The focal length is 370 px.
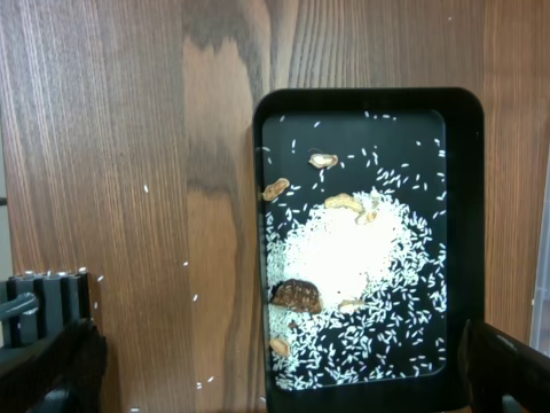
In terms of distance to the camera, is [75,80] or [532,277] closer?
[75,80]

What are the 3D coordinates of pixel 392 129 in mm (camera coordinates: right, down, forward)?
(105, -69, 329)

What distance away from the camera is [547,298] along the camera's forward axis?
1.143 ft

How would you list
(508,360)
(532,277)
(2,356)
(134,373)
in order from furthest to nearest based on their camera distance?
1. (532,277)
2. (134,373)
3. (2,356)
4. (508,360)

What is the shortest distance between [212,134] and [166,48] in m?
0.080

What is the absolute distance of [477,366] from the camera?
0.085 meters

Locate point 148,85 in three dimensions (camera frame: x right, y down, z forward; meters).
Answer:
(-0.105, -0.100, 0.310)

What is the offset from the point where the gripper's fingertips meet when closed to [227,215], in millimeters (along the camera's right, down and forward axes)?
(-42, -27, 228)

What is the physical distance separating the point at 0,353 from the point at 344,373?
0.282m

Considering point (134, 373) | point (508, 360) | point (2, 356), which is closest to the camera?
point (508, 360)

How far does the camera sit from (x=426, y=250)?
0.339m

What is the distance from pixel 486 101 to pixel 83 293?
1.285 ft

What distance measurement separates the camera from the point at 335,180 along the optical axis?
326 millimetres

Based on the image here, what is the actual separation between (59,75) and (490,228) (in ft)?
1.327

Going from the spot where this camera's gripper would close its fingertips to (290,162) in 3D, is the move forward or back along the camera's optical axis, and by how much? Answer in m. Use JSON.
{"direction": "forward", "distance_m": 0.227}

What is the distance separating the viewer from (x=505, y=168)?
13.60 inches

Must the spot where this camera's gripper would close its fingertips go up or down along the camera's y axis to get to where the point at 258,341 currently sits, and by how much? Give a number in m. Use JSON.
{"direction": "down", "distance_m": 0.087}

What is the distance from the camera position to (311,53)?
321 millimetres

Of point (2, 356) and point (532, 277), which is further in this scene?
point (532, 277)

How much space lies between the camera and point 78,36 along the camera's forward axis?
302mm

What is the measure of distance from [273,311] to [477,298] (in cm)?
17.6

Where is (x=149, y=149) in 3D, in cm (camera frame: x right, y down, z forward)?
(-10.5, -4.8, 31.4)

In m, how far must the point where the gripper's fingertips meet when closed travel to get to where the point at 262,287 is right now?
0.222

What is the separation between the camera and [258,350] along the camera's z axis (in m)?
0.333

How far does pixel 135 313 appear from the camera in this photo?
1.053ft

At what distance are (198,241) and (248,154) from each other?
86 millimetres
